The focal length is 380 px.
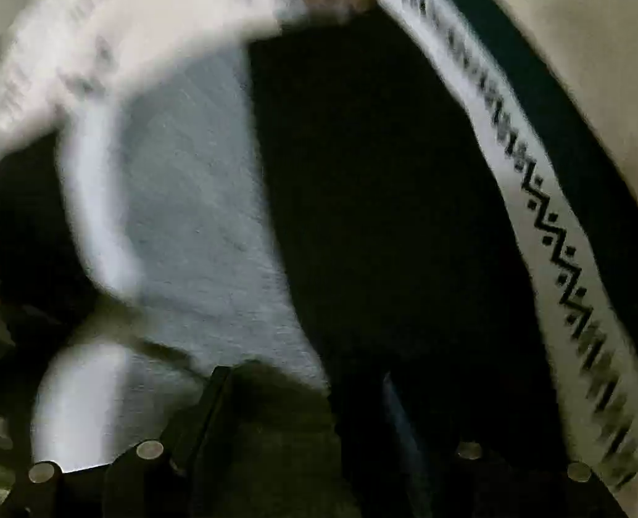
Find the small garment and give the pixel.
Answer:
[374,169]

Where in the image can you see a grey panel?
[201,206]

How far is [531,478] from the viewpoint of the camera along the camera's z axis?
0.056 metres

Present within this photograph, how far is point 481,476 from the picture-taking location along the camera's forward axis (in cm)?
5.8

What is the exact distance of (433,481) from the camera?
0.060 metres

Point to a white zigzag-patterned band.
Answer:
[553, 243]

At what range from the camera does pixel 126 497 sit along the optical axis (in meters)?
0.050
